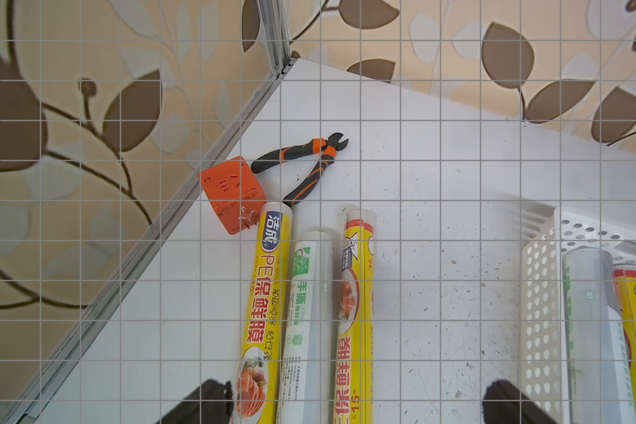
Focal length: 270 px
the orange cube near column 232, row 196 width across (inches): 2.3
